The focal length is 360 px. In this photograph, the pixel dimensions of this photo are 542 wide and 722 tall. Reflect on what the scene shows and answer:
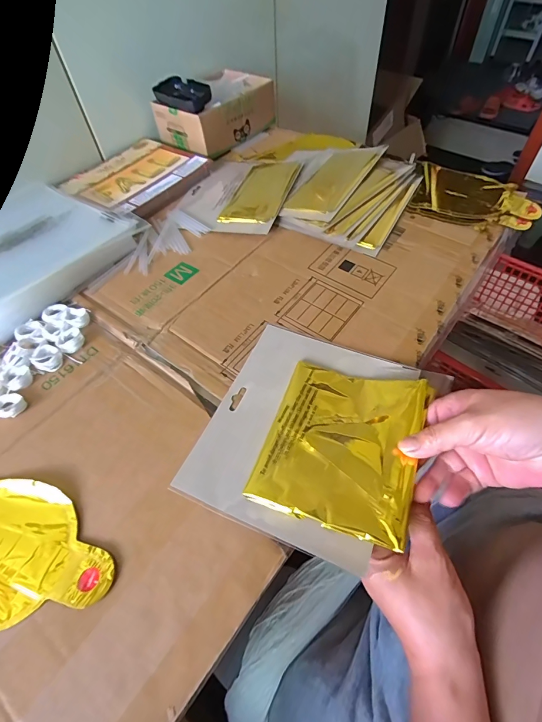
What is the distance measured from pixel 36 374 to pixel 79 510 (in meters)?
0.164

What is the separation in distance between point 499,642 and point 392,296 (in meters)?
0.321

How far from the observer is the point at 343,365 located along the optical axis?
1.197 feet

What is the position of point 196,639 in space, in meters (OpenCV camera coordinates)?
(-0.050, 0.189, 0.243)

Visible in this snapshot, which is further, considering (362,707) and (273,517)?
(362,707)

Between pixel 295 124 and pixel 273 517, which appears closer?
pixel 273 517

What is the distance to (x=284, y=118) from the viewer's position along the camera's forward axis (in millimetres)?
1396

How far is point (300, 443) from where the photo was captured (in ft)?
1.003

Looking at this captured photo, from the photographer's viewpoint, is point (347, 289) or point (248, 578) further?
point (347, 289)

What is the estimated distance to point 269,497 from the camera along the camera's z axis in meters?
0.285

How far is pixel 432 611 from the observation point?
0.240 m

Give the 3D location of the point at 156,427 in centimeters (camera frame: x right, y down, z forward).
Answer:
(-10.6, 6.1, 33.4)

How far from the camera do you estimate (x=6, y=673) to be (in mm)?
240

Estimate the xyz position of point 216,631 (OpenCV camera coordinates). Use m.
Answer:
(-0.037, 0.185, 0.246)

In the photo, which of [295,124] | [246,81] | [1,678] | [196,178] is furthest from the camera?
[295,124]

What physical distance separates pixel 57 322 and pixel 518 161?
259.5 centimetres

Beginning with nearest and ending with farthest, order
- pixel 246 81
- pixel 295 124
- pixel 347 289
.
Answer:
pixel 347 289, pixel 246 81, pixel 295 124

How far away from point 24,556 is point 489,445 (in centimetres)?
35.4

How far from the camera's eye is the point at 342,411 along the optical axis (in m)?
0.326

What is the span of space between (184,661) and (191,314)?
1.011 feet

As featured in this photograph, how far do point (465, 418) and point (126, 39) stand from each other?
1054 millimetres

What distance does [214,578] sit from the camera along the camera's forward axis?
263 mm

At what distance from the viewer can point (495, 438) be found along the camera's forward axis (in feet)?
0.818
